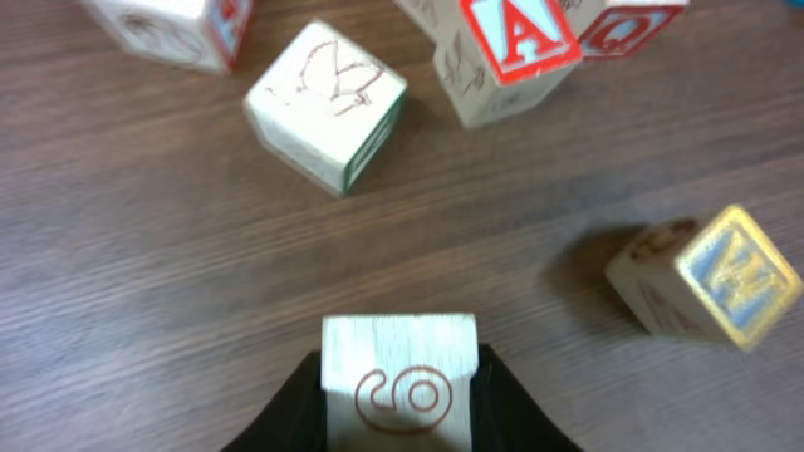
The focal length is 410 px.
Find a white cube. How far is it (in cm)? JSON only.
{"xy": [322, 104], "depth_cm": 10.7}
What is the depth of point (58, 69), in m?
0.127
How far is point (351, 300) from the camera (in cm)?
12.7
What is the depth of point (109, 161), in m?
0.124
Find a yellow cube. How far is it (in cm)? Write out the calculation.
Position in the image: (705, 280)
Edges: (648, 330), (764, 235)
Span in the image = √((764 - 648)² + (330 - 235)²) = 150 px
Physical span ≈ 4.3 cm
Depth = focal length × physical span / span in the image = 410 × 4.3 / 150 = 11.8 cm
